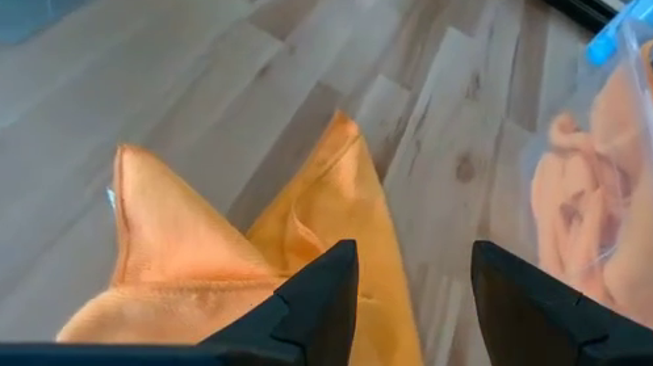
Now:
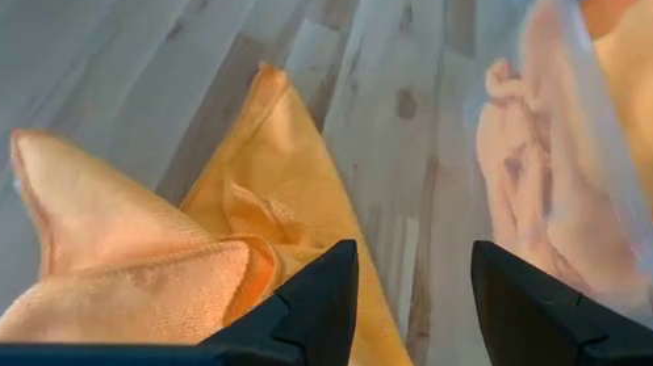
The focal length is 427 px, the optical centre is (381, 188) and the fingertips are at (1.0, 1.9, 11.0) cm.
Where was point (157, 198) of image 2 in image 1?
[227, 225]
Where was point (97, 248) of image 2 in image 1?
[168, 263]
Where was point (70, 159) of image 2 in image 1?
[163, 177]
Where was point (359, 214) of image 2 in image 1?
[408, 269]
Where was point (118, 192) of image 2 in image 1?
[197, 213]
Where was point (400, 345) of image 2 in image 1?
out of view
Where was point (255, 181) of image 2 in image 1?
[315, 222]
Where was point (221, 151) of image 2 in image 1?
[290, 187]
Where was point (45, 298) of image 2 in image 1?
[114, 305]
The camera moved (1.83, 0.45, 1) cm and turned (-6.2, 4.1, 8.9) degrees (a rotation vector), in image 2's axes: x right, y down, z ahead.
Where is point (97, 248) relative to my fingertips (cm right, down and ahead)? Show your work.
Match in image 1: (168, 263)
Lens distortion: small
Corrected for the turn = (168, 263) rotated by (6.2, -4.1, -8.9) degrees = (144, 253)
Parallax in x = 144 − 97 = 47 px
Pixels from centre = 144 − 381 = -237 px
Depth = (focal length × move right − pixels from centre × move ahead) ÷ parallax = (427 × 1.83 − (-237) × 1) ÷ 47 = (781.41 − (-237)) ÷ 47 = 1018.41 ÷ 47 = 21.7 cm
Right of the camera ≈ -14.6 cm
Down from the camera ≈ 3.1 cm
From the fingertips = (right, down, depth) − fingertips = (-14.6, 3.1, 21.7) − (1.0, 1.9, 11.0) = (-15.6, 1.2, 10.7) cm
Between the fingers? no
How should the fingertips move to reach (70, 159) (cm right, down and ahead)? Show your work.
Match in image 1: (163, 177)
Lens distortion: small
Corrected for the turn = (163, 177) rotated by (6.2, -4.1, -8.9) degrees = (119, 167)
Parallax in x = 119 − 70 = 49 px
Pixels from centre = 119 − 381 = -262 px
Depth = (focal length × move right − pixels from centre × move ahead) ÷ parallax = (427 × 1.83 − (-262) × 1) ÷ 49 = (781.41 − (-262)) ÷ 49 = 1043.41 ÷ 49 = 21.3 cm
Right of the camera ≈ -15.8 cm
Down from the camera ≈ -1.5 cm
From the fingertips = (right, down, depth) − fingertips = (-15.8, -1.5, 21.3) − (1.0, 1.9, 11.0) = (-16.8, -3.4, 10.3) cm
Between the fingers? no
